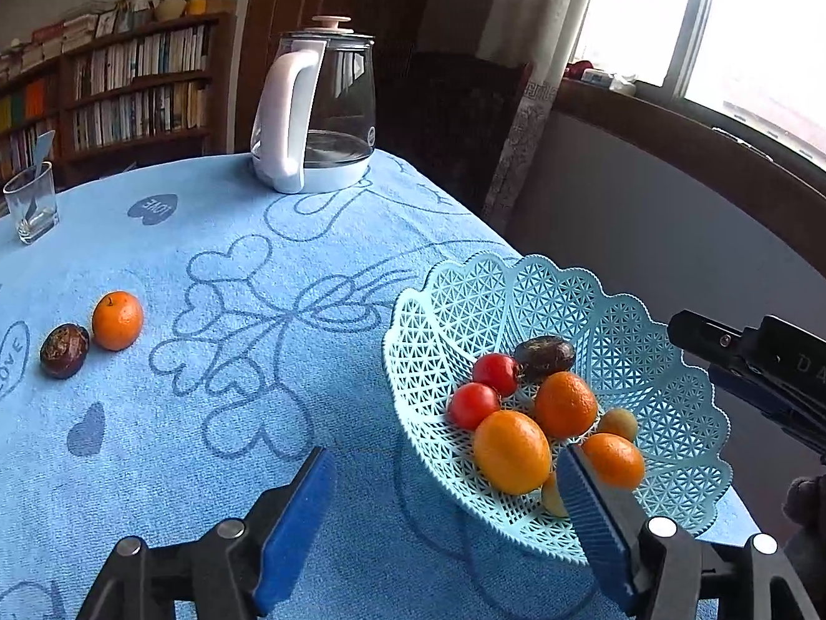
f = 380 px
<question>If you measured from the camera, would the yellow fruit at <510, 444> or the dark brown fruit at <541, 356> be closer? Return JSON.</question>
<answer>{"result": "yellow fruit"}</answer>
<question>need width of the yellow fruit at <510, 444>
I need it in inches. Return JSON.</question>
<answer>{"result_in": 1.4}</answer>
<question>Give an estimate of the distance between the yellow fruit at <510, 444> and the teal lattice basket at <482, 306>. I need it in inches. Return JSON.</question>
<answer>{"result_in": 4.4}</answer>
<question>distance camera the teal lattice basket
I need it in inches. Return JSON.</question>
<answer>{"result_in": 10.3}</answer>
